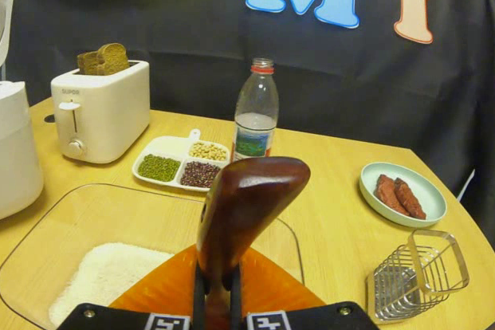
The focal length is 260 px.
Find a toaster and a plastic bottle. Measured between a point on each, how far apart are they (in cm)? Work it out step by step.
Toaster: at (102, 113), depth ≈ 36.8 cm
Plastic bottle: at (256, 113), depth ≈ 33.9 cm
Gap across the image ≈ 22.7 cm
Depth gap = 36.8 − 33.9 = 2.9 cm
Distance = √(gap across the image² + depth gap²) = √(22.7² + 2.9²) = 22.9 cm
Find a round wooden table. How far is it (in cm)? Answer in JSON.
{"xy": [332, 221], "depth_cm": 33.1}
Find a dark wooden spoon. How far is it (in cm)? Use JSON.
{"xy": [252, 192], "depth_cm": 7.4}
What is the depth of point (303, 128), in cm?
72.7
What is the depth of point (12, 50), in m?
0.66
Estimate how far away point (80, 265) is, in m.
0.22
